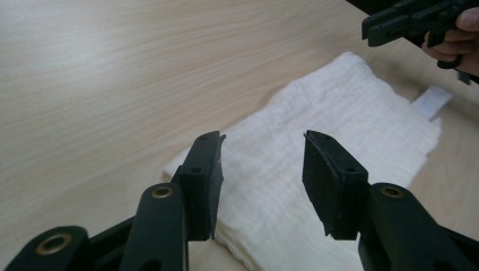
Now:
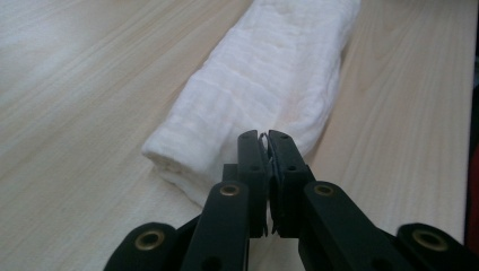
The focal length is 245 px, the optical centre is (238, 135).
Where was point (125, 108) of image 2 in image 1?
[264, 227]
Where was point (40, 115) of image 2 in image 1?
hidden
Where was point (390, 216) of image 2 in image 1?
out of view
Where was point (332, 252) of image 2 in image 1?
on the gripper
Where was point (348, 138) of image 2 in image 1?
out of view
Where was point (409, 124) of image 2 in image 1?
out of view
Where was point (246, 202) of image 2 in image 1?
on the gripper
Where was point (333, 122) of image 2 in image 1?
out of view
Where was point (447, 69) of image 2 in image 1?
out of view
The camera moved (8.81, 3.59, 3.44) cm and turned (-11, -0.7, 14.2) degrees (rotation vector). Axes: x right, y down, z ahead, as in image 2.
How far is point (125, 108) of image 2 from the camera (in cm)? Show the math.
In image 1: (264, 227)
Lens distortion: small
Without the rotation = (264, 227) rotated by (11, 0.7, -14.2) degrees = (281, 168)
Shift in x = 281 − 125 = 156 px
Pixels from centre = 281 − 238 = 43 px
Depth = (focal length × move right − pixels from centre × move ahead) ÷ shift = (245 × 8.81 − 43 × 3.44) ÷ 156 = (2158.45 − 147.92) ÷ 156 = 2010.53 ÷ 156 = 12.9 cm
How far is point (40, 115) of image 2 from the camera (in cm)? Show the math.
In image 1: hidden, so can't triangulate
Depth by eye ≈ 12.0 cm
